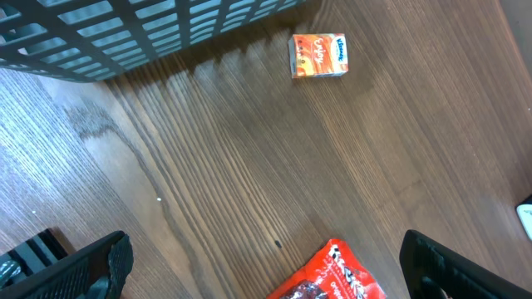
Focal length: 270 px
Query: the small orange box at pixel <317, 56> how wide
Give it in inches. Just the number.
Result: 2.1
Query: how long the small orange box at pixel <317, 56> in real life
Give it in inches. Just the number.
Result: 3.1
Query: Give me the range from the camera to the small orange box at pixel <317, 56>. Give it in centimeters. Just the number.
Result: 34.6
